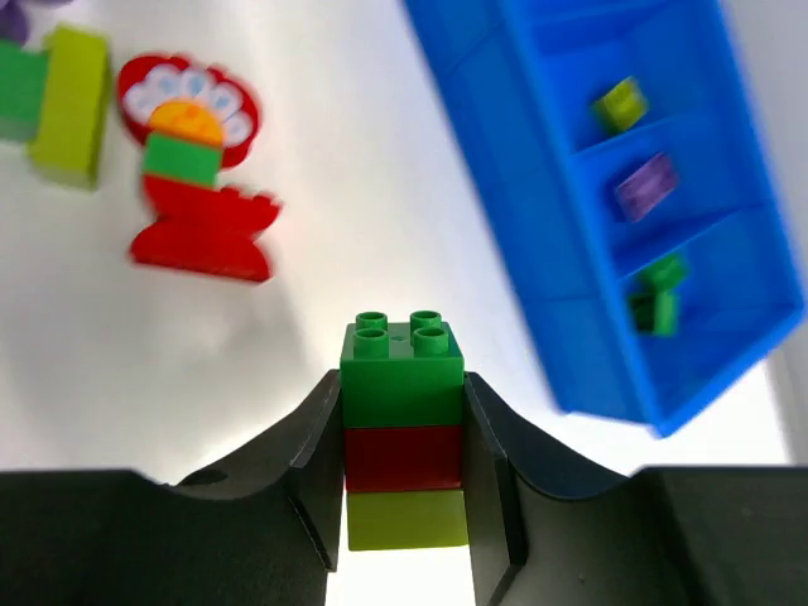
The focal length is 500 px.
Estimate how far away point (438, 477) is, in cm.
13.2
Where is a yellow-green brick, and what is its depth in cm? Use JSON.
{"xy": [66, 148], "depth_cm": 20.7}
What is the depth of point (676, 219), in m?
0.416
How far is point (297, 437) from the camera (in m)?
0.092
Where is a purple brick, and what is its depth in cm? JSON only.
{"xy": [652, 183], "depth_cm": 38.5}
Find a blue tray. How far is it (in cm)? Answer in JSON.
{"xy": [520, 66], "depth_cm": 26.4}
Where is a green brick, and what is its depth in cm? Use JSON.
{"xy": [399, 371], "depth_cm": 12.6}
